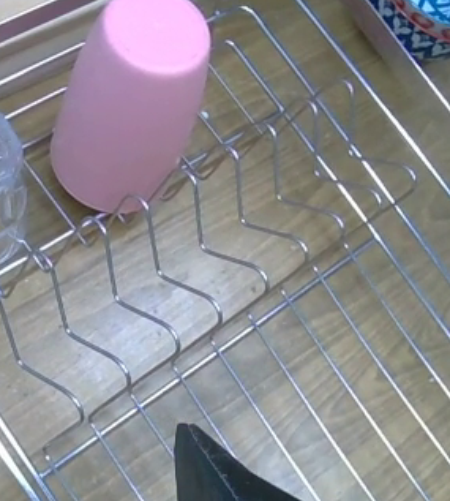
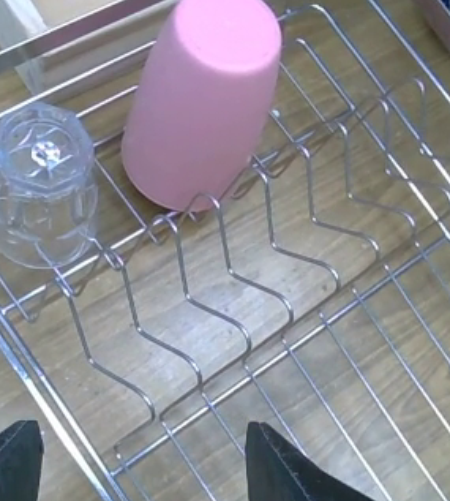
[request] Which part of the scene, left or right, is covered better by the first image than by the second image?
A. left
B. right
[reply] B. right
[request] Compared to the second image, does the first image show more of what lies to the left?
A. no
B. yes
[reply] A. no
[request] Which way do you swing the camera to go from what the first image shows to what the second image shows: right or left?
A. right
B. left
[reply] B. left
